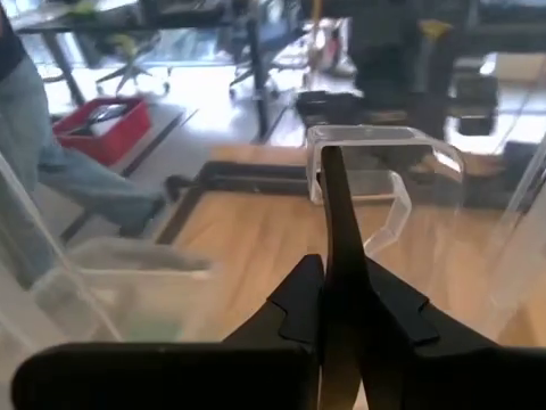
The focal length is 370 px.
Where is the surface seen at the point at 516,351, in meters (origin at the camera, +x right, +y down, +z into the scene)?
(0.023, 0.014, 0.033)

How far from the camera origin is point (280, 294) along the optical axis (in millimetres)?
77

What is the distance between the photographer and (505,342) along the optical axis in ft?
1.433

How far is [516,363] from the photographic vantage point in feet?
0.107

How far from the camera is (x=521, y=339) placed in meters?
0.436

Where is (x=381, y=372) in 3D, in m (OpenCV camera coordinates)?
(0.021, 0.032, 0.068)

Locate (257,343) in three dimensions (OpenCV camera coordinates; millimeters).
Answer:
(-2, 22, 59)

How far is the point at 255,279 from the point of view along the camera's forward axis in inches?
21.14

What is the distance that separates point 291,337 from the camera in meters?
0.060

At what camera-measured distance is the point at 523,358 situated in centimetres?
3.3

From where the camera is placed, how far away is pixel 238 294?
20.57 inches

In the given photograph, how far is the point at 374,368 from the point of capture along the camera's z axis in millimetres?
74
